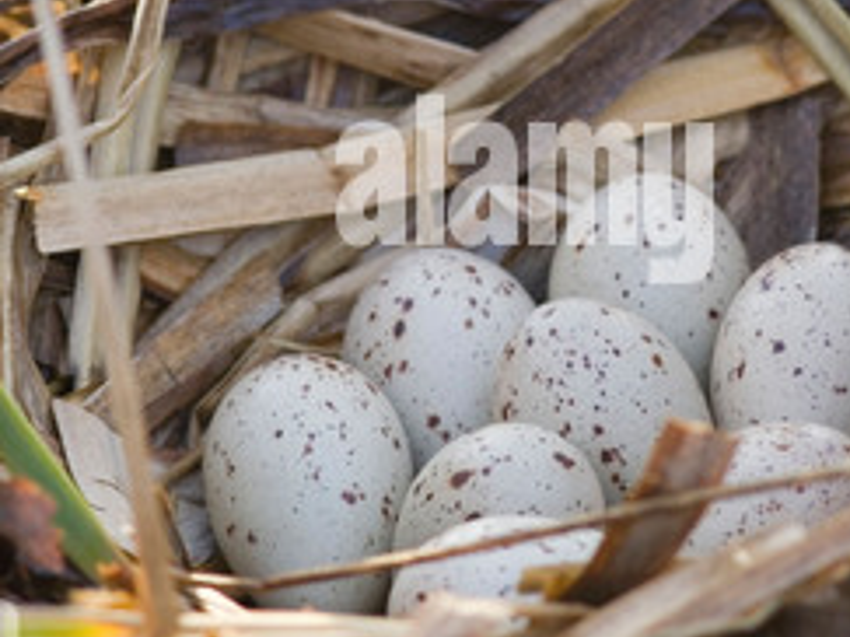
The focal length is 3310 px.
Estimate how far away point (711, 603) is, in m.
0.482
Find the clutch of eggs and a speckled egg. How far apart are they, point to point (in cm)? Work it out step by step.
Clutch of eggs: at (554, 400), depth ≈ 61.0 cm
Speckled egg: at (306, 477), depth ≈ 59.9 cm
Gap in the image plane ≈ 4.7 cm
Depth gap = 61.0 − 59.9 = 1.1 cm
Distance = √(gap in the image plane² + depth gap²) = √(4.7² + 1.1²) = 4.8 cm
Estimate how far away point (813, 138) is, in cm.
66.5
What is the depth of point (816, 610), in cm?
48.4
